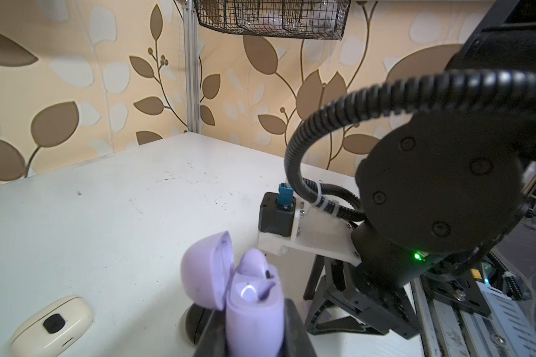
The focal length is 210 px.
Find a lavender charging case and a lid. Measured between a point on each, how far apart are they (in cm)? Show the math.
Lavender charging case: at (242, 291), depth ≈ 7.5 cm
Lid: at (208, 265), depth ≈ 7.4 cm
Gap across the image ≈ 1.5 cm
Depth gap = 7.5 - 7.4 = 0.1 cm
Total distance = √(gap across the image² + depth gap²) = √(1.5² + 0.1²) = 1.5 cm
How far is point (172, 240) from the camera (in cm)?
33.0
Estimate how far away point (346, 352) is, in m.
0.221
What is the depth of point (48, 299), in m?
0.234
